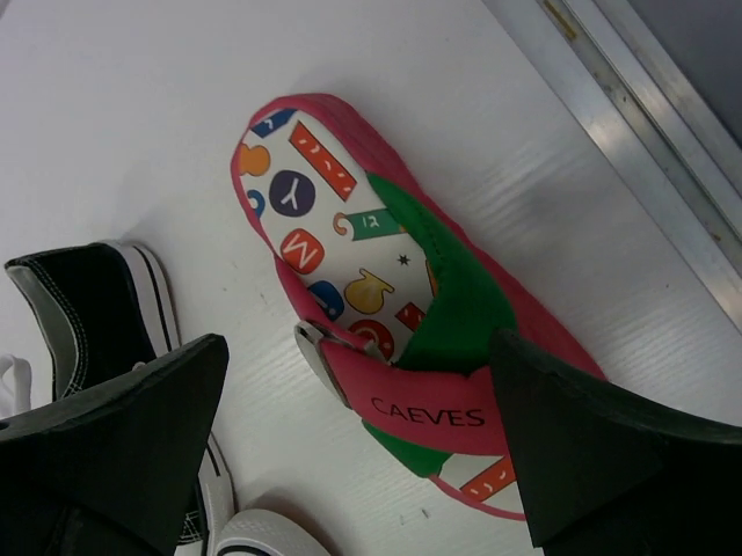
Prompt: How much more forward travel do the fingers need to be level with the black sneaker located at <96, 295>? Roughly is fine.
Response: roughly 9cm

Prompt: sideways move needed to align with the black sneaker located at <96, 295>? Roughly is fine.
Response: 16cm to the left

